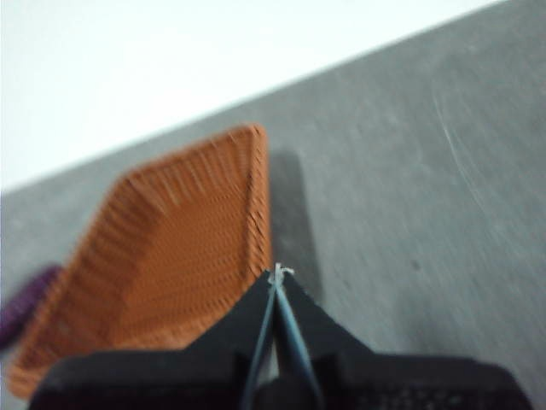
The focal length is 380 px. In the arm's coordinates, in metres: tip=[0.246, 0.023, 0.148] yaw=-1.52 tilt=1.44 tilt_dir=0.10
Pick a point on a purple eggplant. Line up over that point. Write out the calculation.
Purple eggplant: pixel (18, 311)
Where the gripper would land: below the picture
Gap right in the picture ≈ -0.321 m
Gap up in the picture ≈ 0.187 m
Picture right, in the arm's axes = (cos(yaw), sin(yaw)) = (cos(-1.52), sin(-1.52)) = (0.051, -0.999)
Picture up, in the arm's axes = (-sin(yaw), cos(yaw)) = (0.999, 0.051)
Move = gap right · picture right + gap up · picture up = -0.321 · (0.051, -0.999) + 0.187 · (0.999, 0.051) = (0.170, 0.330) m
Goal = tip + move = (0.246, 0.023) + (0.170, 0.330) = (0.416, 0.353) m
Distance to move = √(0.170² + 0.330²) = 0.371 m
Lined up already (within 0.02 m)? 0.371 ≥ 0.02, so no
